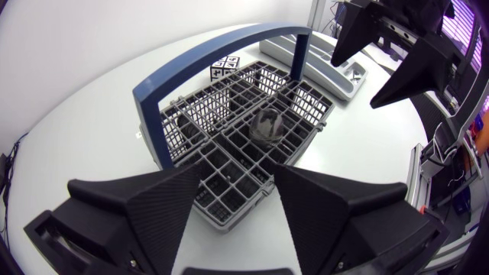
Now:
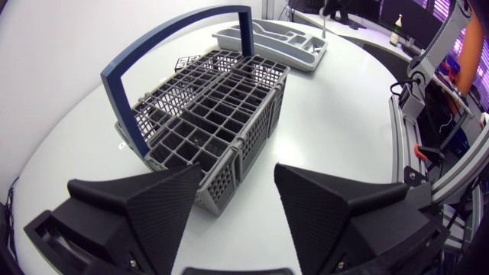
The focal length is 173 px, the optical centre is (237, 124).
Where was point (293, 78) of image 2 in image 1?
hidden
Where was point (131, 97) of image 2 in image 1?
hidden
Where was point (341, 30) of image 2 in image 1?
[381, 59]
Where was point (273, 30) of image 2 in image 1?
[317, 45]
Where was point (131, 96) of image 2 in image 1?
hidden
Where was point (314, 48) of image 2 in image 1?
[354, 75]
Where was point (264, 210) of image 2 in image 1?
[271, 236]
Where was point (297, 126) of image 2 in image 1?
[322, 158]
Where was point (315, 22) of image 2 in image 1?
hidden
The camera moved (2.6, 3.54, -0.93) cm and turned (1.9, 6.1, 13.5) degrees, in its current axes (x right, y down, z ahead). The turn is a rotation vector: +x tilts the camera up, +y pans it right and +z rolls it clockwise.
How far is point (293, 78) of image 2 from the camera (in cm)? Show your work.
Match in image 1: hidden, so can't triangulate
Depth ≈ 43.6 cm
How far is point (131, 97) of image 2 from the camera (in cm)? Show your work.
Match in image 1: hidden, so can't triangulate
Depth ≈ 41.3 cm
